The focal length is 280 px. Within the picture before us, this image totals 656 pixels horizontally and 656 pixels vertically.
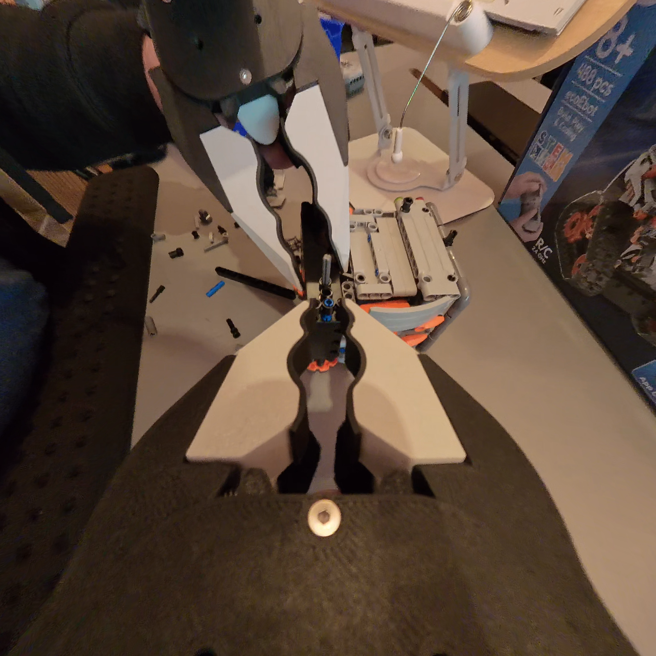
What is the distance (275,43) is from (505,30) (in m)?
0.163

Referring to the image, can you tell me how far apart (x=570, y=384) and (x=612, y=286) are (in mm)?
86

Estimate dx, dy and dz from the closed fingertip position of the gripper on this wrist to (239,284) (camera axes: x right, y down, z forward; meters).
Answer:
(-0.102, -0.034, 0.161)

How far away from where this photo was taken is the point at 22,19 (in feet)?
0.681

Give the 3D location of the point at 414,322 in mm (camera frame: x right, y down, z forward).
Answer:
(55, -4, 173)

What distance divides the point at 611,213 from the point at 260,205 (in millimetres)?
265

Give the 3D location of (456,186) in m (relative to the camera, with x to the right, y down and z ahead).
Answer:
(0.170, -0.187, 0.363)

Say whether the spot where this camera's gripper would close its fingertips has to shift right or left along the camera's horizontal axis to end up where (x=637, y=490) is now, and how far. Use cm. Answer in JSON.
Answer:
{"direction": "right", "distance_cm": 21.3}

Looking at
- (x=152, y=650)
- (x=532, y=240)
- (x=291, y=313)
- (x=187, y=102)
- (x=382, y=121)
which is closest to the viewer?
(x=152, y=650)

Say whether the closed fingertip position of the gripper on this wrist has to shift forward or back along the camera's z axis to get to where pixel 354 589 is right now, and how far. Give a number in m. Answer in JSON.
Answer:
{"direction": "back", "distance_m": 0.111}

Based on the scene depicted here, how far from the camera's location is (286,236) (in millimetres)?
349

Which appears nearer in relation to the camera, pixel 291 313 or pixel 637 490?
pixel 291 313

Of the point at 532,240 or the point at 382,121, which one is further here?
the point at 382,121

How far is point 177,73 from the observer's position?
13.6 centimetres

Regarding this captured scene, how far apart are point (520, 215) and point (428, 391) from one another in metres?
0.322

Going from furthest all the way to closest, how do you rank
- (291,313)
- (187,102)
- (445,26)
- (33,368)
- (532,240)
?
1. (532,240)
2. (33,368)
3. (445,26)
4. (187,102)
5. (291,313)

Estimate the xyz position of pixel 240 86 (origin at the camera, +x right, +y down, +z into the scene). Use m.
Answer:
(-0.045, -0.123, 0.140)

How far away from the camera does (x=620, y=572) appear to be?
170 millimetres

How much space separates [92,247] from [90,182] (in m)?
0.160

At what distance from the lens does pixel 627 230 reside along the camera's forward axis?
20.5 centimetres

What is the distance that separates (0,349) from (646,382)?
0.502m

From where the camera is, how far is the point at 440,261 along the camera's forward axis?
0.595ft

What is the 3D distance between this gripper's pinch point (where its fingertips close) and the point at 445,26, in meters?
0.211

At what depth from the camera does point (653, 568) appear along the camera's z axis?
0.556ft

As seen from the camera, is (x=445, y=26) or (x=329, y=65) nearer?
(x=329, y=65)

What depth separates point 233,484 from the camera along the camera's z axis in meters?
0.060

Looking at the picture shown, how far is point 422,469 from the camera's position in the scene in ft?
0.202
